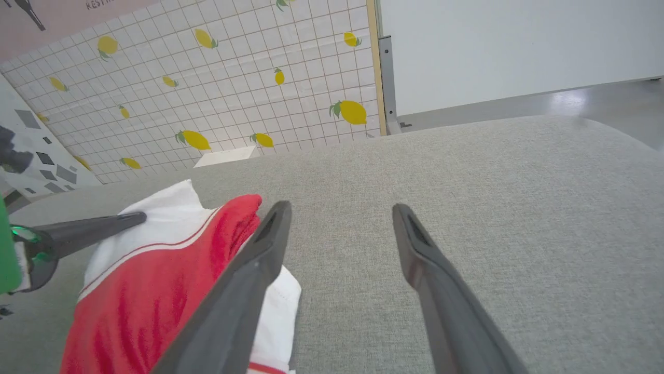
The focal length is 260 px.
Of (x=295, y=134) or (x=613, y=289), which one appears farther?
(x=295, y=134)

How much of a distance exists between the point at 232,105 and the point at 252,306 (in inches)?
35.84

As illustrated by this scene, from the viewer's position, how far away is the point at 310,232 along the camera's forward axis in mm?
244

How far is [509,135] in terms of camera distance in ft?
1.021

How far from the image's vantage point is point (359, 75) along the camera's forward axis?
0.786 m

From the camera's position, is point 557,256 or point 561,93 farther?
point 561,93

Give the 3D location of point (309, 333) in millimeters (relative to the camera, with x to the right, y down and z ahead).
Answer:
(-16, 102, 173)

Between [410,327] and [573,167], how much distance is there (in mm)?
230

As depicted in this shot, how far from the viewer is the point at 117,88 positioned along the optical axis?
85.0 centimetres

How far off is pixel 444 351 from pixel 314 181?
0.263 m

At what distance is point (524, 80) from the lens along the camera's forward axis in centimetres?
93.4

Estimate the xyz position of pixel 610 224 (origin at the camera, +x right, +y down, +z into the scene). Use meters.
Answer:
(0.212, 0.031, 0.186)

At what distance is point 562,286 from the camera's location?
0.159 metres

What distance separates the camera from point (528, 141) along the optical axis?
29.3cm

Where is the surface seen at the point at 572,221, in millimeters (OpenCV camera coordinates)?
(188, 29, 194)

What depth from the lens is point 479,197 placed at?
23.3 centimetres

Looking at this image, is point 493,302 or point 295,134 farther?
point 295,134

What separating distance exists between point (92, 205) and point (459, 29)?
42.44 inches

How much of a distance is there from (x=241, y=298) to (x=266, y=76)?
33.19 inches

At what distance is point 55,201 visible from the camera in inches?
17.80

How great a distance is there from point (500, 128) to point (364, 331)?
0.308 metres

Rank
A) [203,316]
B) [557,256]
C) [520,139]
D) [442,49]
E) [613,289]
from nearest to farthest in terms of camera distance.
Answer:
1. [203,316]
2. [613,289]
3. [557,256]
4. [520,139]
5. [442,49]

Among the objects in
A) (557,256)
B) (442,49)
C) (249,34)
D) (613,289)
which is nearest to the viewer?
(613,289)
